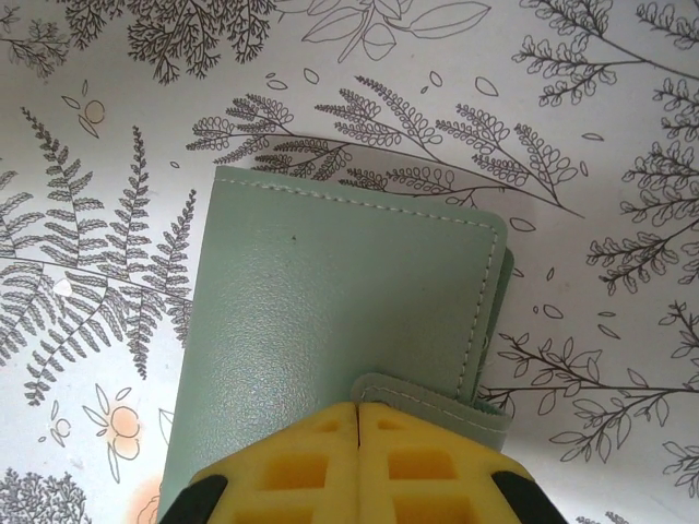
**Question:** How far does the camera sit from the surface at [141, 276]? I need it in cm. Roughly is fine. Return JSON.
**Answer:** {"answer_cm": 13}

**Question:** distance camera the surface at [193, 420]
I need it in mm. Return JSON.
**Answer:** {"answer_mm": 105}

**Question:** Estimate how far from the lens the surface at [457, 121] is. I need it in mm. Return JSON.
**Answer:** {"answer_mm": 112}

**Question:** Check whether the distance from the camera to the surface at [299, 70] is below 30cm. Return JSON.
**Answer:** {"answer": true}

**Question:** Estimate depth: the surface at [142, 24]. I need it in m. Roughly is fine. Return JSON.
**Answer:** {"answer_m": 0.13}

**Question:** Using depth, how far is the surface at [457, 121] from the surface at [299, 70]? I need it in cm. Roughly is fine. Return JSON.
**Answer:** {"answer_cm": 5}

